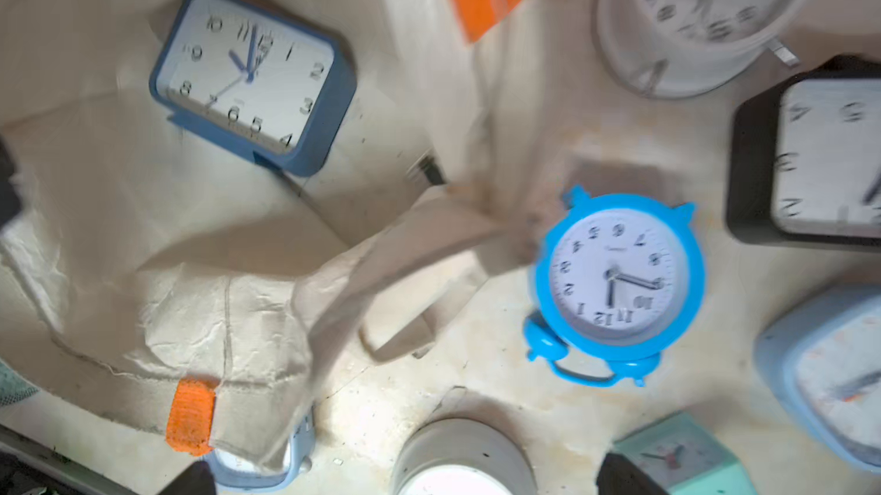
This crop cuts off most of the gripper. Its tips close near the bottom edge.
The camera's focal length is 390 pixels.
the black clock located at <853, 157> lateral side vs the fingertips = Right.
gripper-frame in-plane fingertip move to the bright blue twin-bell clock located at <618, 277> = Right: 0.147 meters / down: 0.039 meters.
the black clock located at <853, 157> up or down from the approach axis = Up.
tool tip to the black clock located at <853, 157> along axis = 0.181 meters.
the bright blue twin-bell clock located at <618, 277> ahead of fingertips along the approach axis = 0.174 meters.
